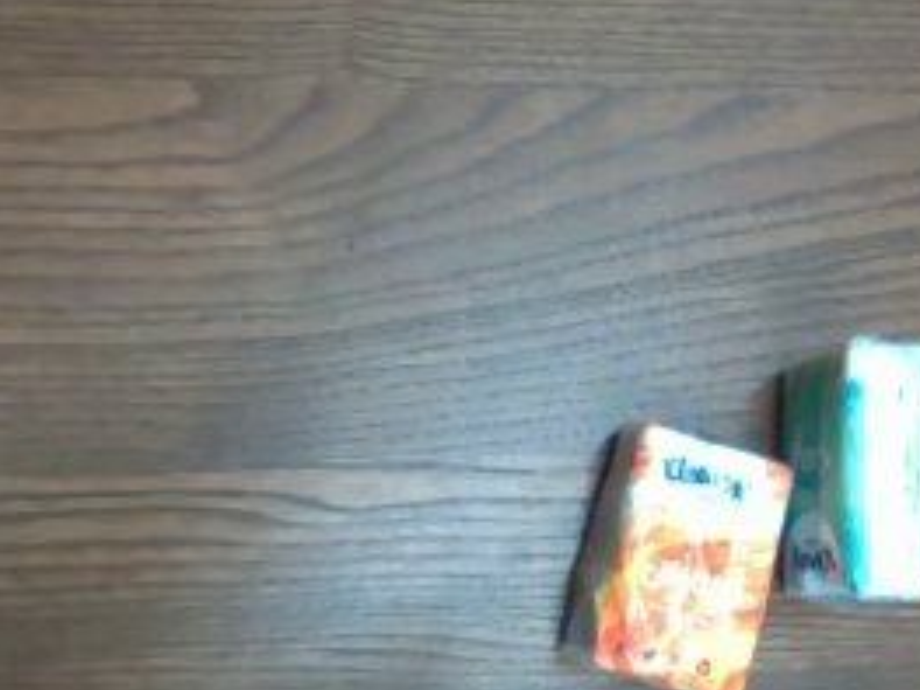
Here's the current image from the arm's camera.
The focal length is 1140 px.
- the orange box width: 0.06 m
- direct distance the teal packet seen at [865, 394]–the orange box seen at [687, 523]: 0.06 m
